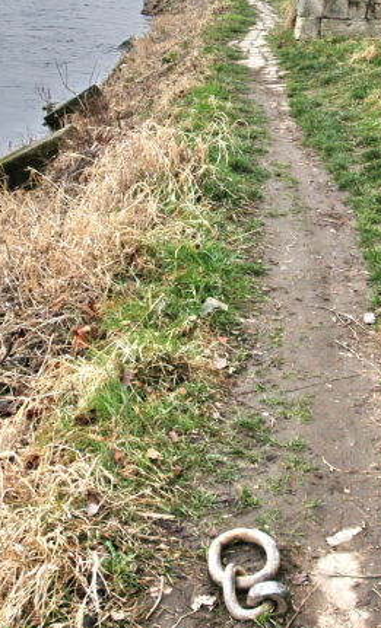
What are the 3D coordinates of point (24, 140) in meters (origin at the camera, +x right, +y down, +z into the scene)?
(-2.56, -2.69, 13.79)

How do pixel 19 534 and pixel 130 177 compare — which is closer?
pixel 19 534

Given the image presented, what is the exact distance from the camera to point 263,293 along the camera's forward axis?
4.71m

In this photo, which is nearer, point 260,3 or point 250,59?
point 250,59

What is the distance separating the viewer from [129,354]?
12.9ft

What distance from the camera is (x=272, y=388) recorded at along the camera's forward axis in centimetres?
387

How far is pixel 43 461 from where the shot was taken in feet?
10.9

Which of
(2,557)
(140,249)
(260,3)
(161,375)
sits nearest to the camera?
(2,557)

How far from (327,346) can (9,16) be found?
103ft

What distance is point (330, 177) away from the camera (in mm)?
6532

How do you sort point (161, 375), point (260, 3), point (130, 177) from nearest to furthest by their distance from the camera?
point (161, 375) < point (130, 177) < point (260, 3)

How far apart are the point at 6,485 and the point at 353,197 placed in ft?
11.6

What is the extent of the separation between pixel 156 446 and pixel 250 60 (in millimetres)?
8577

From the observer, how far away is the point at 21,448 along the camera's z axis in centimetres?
359

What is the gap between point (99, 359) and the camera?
4009 millimetres

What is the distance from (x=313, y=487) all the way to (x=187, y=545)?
514 millimetres

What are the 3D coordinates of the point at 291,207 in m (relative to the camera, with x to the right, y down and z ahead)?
(0.68, -0.72, 5.94)

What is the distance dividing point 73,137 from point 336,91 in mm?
3082

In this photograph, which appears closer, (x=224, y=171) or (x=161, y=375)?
(x=161, y=375)

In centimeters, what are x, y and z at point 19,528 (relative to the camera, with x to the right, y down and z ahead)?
(-55, 69, 298)

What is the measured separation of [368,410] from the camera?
3643mm

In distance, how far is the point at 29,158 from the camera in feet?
31.6

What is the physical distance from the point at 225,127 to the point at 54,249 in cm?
252
